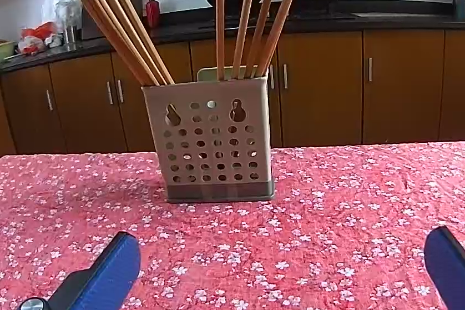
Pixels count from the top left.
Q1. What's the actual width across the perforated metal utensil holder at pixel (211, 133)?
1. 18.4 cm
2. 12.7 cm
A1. 2

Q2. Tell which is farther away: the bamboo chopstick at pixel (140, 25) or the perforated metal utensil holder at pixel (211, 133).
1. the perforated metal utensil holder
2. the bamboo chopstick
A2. 1

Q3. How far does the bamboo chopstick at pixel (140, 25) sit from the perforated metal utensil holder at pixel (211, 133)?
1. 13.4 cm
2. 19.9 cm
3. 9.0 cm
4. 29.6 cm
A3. 1

